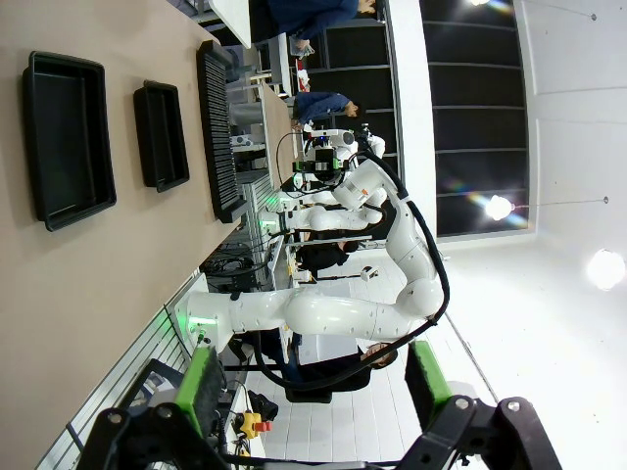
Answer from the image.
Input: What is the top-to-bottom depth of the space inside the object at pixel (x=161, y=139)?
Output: 2.6 cm
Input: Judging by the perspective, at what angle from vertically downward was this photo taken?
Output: 87 deg
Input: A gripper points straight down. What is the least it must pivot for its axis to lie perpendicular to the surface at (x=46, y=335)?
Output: 0 deg
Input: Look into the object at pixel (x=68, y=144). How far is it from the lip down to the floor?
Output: 2.8 cm
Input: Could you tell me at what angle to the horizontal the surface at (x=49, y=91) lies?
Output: 1 deg
